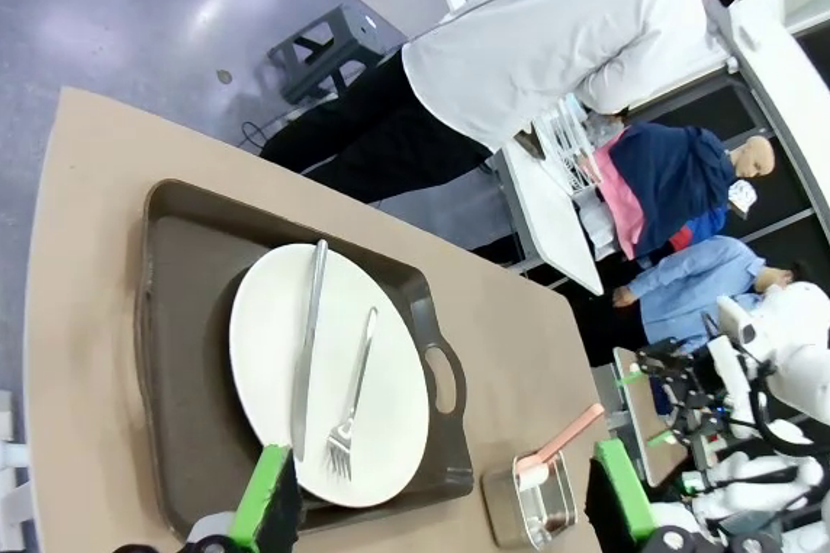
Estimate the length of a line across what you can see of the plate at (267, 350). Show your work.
Physical size ≈ 25.1 cm
Edges: (282, 247), (374, 504)
Size in the image = √((374 - 282)² + (504 - 247)²) = 273 px
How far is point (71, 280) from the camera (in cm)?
31.2
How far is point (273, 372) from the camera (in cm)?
42.7
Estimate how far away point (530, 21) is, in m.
0.909
